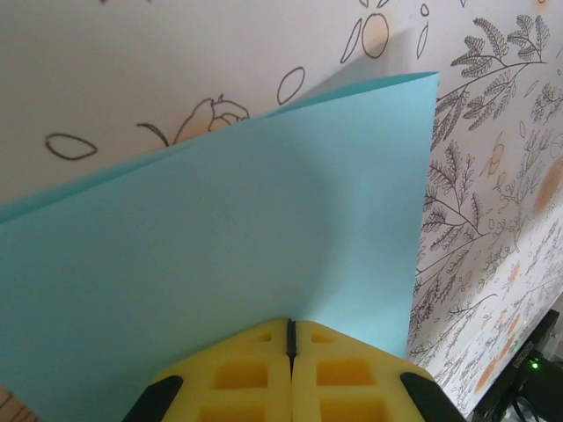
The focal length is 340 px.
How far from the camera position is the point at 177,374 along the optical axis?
64 mm

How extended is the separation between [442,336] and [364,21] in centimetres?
17.5

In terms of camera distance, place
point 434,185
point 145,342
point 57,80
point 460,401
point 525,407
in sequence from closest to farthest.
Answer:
point 57,80
point 145,342
point 434,185
point 460,401
point 525,407

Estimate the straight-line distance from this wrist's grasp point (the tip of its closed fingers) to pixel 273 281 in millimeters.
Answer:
22

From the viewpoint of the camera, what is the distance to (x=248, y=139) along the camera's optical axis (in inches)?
2.48

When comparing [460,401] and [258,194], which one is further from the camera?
[460,401]

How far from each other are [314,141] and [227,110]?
21 millimetres

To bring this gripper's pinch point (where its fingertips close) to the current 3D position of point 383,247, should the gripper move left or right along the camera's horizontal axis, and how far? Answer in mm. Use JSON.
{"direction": "right", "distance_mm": 29}

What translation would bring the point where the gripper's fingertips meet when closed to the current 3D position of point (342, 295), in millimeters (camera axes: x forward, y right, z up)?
(9, 16, 9)

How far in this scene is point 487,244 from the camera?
18.1 centimetres

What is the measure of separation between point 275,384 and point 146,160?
0.044 m

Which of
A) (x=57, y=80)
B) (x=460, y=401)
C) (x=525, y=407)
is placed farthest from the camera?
(x=525, y=407)

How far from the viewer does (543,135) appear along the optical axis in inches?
6.83

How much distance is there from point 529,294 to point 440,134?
289 millimetres

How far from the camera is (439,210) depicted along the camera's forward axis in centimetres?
12.9

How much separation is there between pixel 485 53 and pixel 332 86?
0.068 m

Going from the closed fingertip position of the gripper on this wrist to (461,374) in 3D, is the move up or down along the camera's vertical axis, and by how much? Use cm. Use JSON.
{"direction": "down", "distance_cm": 8.9}

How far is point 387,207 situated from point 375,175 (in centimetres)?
1.4

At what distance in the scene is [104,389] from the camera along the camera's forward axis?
65 millimetres

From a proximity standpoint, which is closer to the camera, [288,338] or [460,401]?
[288,338]

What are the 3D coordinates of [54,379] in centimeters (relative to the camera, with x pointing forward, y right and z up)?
(5.8, -3.9, -2.9)

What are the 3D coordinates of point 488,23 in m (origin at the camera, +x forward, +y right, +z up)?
(0.103, 0.062, 0.057)

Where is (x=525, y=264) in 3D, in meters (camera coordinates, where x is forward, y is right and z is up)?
(0.256, 0.182, -0.040)

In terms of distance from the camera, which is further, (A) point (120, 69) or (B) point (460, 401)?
(B) point (460, 401)

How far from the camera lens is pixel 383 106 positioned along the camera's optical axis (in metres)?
0.081

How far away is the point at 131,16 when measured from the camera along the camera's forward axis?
46mm

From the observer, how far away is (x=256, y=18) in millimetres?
58
